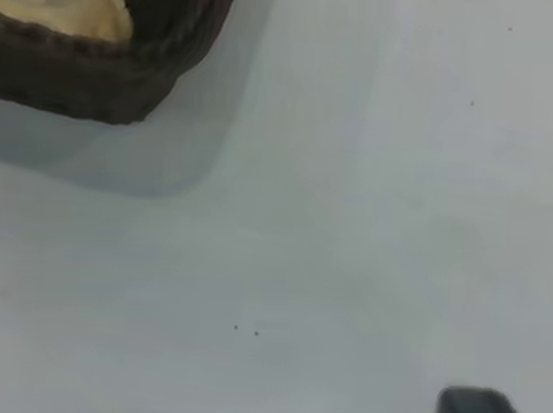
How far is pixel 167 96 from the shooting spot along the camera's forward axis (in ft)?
1.711

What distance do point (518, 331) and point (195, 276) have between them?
0.490ft

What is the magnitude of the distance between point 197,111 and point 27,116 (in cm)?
8.5

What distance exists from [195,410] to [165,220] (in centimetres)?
9.5

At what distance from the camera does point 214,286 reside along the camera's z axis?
1.540ft

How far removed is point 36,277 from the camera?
462 millimetres

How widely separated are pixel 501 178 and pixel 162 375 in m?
0.197

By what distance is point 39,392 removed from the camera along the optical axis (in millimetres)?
435

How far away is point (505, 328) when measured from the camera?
0.474m

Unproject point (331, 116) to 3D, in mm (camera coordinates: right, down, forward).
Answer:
(28, -46, 525)

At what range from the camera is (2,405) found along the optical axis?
1.412 feet

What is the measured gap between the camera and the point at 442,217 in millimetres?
501

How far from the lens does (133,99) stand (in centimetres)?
46.4

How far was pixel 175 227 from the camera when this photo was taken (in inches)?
19.02

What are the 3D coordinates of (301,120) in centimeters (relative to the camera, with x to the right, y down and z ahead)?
(1.3, -4.4, 52.3)

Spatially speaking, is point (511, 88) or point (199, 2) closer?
point (199, 2)

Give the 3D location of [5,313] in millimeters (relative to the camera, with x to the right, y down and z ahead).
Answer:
(-121, 48, 452)

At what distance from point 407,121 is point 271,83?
0.239 feet

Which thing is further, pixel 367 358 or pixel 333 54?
pixel 333 54

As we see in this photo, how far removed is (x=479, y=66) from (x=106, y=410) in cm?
26.9

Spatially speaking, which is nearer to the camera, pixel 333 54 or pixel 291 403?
pixel 291 403
